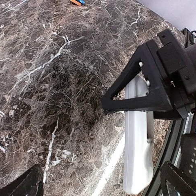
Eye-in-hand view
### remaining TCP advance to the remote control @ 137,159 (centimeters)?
3.0

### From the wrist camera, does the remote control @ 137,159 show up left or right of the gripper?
right

